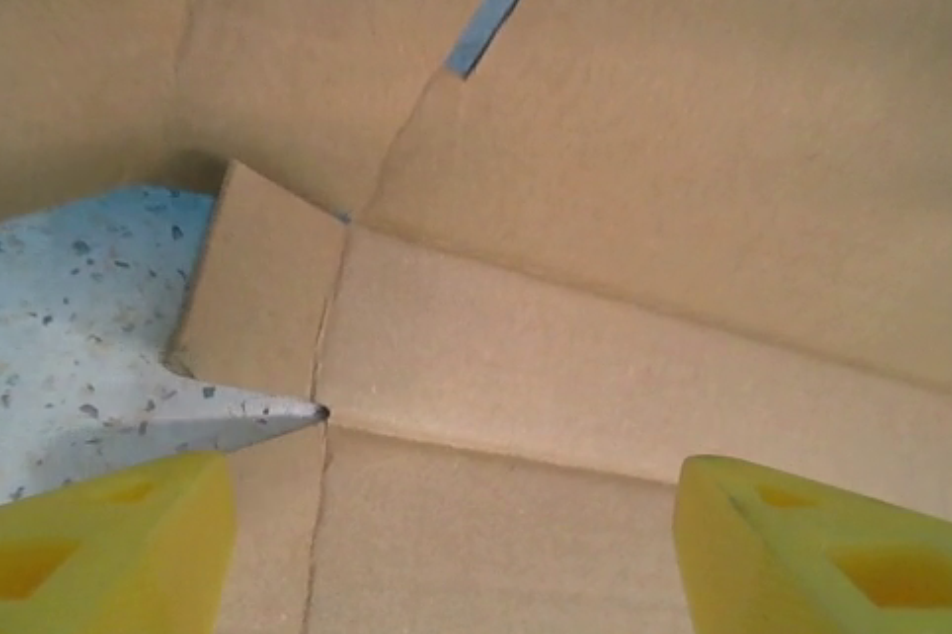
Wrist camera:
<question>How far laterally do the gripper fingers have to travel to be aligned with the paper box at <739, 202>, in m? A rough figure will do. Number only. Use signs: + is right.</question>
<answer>0.08</answer>
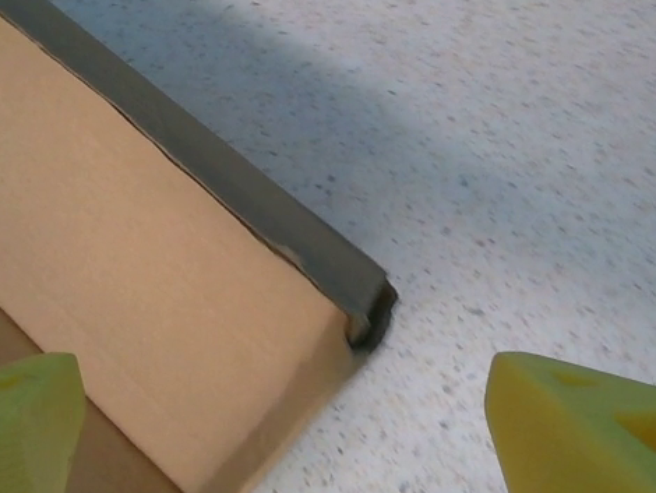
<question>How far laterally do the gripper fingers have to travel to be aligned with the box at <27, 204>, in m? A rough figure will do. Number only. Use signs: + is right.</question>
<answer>-0.13</answer>
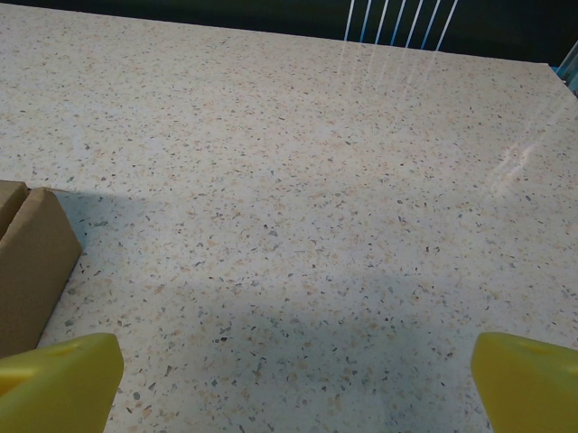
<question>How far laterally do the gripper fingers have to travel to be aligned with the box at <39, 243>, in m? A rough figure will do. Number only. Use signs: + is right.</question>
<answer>-0.11</answer>
